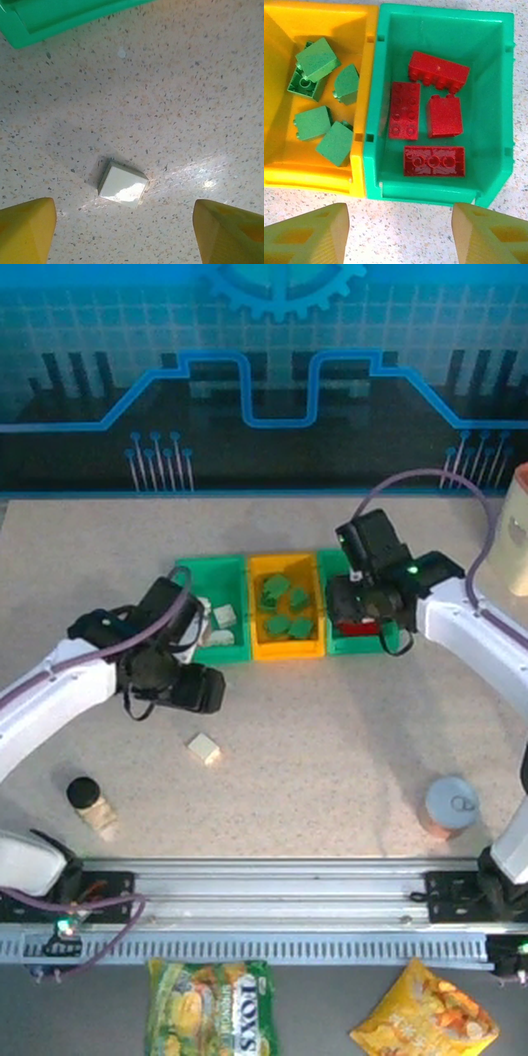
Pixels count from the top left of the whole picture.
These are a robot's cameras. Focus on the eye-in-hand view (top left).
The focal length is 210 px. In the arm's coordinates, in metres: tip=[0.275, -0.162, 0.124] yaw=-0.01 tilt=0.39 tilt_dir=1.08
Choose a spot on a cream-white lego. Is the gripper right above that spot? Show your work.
Cream-white lego: pixel (121, 184)
Going straight down, the gripper lands at: (102, 152)
Gap right in the image ≈ 0.015 m
Gap up in the image ≈ -0.027 m
Image right, in the arm's axes = (cos(yaw), sin(yaw)) = (cos(-0.01), sin(-0.01)) = (1.000, -0.010)
Image up, in the arm's axes = (-sin(yaw), cos(yaw)) = (0.010, 1.000)
Move = gap right * image right + gap up * image up = 0.015 * (1.000, -0.010) + (-0.027) * (0.010, 1.000) = (0.015, -0.027) m
New position = tip + move = (0.275, -0.162) + (0.015, -0.027) = (0.290, -0.189) m
Distance to move = sqrt(0.015^2 + (-0.027)^2) = 0.031 m
Lined up (within 0.02 m)? 0.031 >= 0.02, so no
